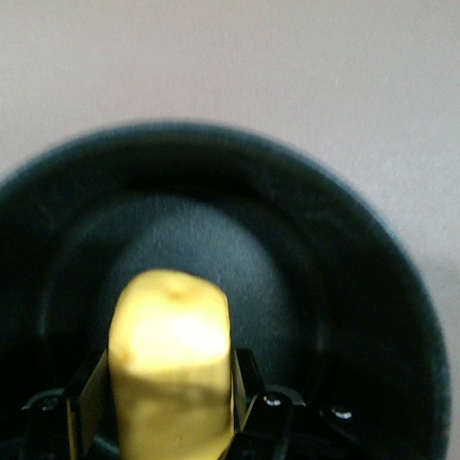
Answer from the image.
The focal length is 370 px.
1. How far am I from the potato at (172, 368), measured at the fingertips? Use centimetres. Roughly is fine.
It's 2 cm.
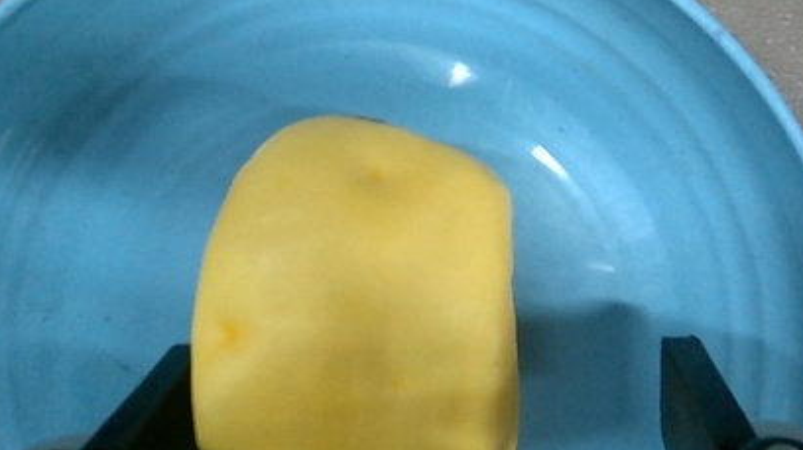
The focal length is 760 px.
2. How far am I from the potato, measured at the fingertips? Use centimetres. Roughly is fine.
It's 6 cm.
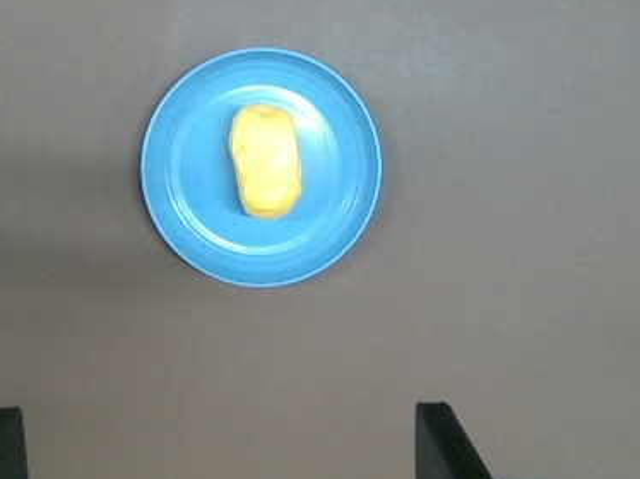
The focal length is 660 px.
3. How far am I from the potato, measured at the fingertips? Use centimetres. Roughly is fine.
It's 36 cm.
